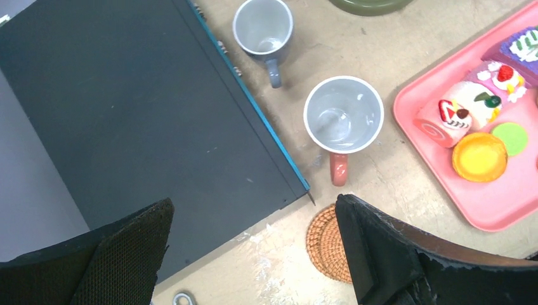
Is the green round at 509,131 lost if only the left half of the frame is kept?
Yes
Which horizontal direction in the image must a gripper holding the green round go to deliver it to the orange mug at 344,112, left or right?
Left
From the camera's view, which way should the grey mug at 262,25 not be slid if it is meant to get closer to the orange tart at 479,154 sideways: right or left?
Left
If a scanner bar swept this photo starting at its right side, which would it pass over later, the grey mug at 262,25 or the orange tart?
The grey mug
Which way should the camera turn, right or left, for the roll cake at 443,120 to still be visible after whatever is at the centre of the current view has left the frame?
Right
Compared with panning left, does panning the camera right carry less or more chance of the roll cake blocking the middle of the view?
More
